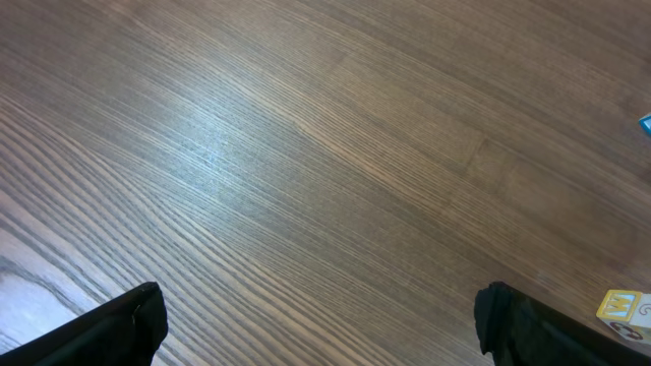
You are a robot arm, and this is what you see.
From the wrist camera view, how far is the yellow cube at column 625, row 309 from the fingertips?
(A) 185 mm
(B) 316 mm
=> (B) 316 mm
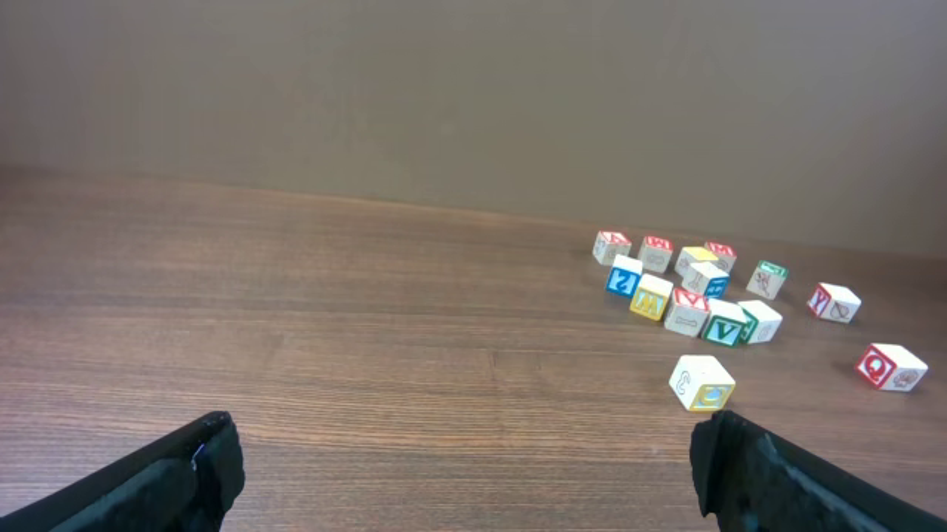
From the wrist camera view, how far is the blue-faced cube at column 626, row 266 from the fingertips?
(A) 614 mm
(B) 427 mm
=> (B) 427 mm
